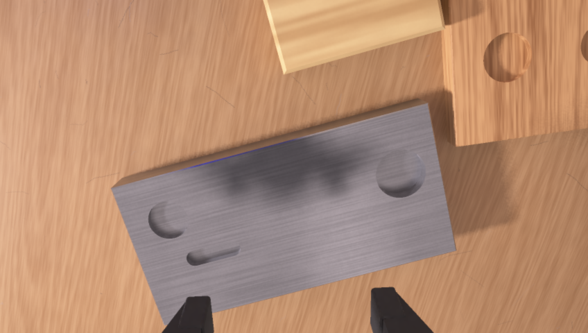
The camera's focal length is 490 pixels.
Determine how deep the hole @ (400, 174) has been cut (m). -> 0.007 m.
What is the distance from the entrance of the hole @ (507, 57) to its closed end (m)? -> 0.004 m.
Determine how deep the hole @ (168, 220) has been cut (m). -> 0.003 m.
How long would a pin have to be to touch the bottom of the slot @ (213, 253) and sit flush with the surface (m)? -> 0.004 m.
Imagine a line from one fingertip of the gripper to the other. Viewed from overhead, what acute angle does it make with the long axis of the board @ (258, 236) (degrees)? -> 13 deg.
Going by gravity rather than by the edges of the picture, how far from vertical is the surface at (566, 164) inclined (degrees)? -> 90 deg.
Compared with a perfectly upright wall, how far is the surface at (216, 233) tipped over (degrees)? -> 90 deg.
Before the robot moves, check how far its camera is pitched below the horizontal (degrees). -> 75 deg.
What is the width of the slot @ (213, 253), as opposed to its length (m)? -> 0.007 m.
